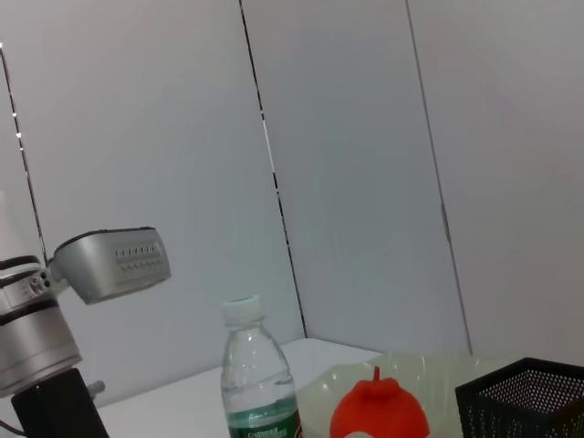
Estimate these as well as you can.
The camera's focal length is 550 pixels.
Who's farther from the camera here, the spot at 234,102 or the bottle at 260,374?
the spot at 234,102
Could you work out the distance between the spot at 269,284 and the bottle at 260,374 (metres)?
~0.565 m
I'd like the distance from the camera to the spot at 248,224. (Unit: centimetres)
~98.8 cm
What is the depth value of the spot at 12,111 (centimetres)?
~81.5 cm
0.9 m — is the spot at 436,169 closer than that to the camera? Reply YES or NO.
YES
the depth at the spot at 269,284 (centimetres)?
~100.1 cm
